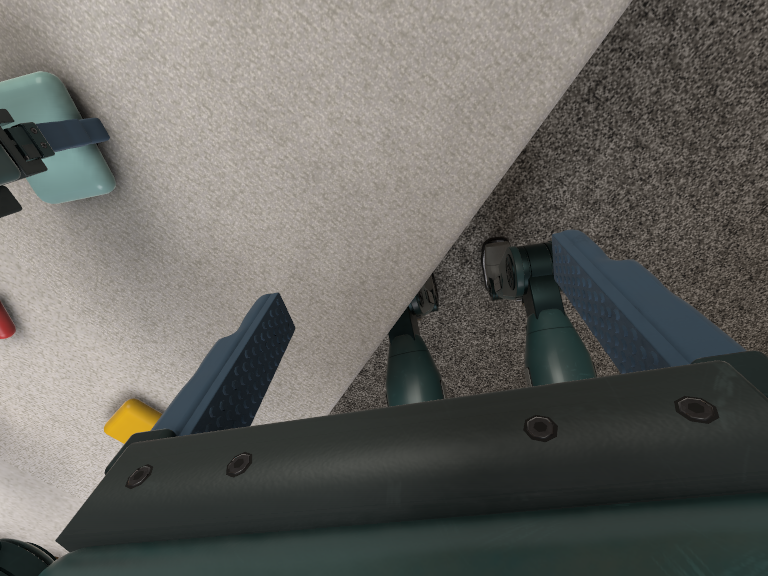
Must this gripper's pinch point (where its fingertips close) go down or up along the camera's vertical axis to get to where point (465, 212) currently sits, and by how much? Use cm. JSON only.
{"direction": "up", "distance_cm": 7.6}

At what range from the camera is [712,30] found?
872mm

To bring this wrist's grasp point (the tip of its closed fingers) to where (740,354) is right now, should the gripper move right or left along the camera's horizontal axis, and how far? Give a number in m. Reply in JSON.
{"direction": "right", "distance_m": 0.056}

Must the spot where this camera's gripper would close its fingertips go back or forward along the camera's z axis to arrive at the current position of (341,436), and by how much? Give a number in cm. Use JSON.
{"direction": "back", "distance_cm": 8.9}

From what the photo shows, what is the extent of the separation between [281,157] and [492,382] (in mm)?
1316

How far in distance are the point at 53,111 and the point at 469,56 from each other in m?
0.370

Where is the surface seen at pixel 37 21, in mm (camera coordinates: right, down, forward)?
(-299, -230, 318)

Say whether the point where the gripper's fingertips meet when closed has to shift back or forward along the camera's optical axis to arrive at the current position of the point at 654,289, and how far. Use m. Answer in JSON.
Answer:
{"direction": "back", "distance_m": 0.058}

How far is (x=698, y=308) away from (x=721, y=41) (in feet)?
2.583

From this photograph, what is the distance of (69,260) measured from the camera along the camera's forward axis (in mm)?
435

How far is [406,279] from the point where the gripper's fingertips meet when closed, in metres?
0.266

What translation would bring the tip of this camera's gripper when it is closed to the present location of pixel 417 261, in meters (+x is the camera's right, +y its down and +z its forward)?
(0.026, -0.028, 0.253)

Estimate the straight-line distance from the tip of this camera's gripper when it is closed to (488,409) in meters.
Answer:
0.094

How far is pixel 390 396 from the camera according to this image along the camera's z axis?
693mm

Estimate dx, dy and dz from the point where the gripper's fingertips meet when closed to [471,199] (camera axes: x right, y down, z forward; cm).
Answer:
(7.6, -8.7, 21.6)

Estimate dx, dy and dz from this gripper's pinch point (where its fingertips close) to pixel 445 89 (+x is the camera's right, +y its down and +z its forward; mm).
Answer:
(42, -173, 170)

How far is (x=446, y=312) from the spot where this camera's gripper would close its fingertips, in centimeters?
118.0

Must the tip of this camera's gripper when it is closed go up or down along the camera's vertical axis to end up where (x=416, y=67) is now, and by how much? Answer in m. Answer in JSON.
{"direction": "up", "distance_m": 0.188}

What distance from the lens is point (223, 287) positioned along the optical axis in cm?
43.9

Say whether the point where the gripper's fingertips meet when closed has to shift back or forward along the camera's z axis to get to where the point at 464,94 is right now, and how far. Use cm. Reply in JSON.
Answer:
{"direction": "forward", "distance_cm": 17.1}
